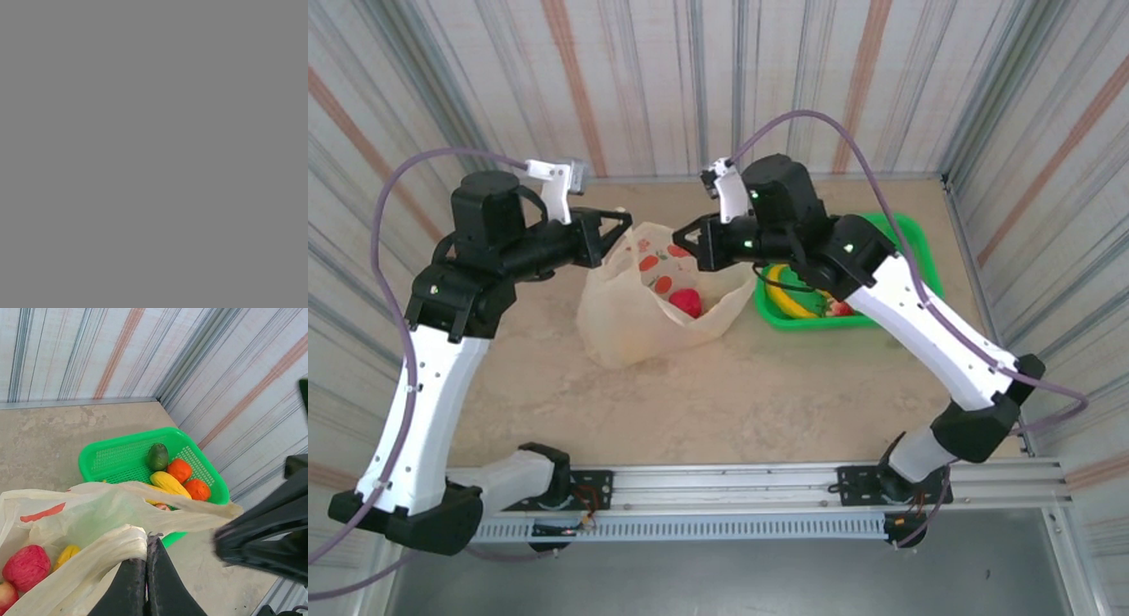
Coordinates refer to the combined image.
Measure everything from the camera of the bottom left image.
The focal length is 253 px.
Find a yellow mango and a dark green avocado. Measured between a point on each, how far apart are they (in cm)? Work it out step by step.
Yellow mango: pixel (167, 483), depth ≈ 65.4 cm
Dark green avocado: pixel (157, 457), depth ≈ 68.1 cm
Offset across the image ≈ 7.1 cm
Depth offset = 68.1 − 65.4 = 2.7 cm
Distance = √(offset across the image² + depth offset²) = √(7.1² + 2.7²) = 7.6 cm
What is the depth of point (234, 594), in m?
0.615
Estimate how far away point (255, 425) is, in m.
0.789
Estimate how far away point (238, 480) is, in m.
0.863
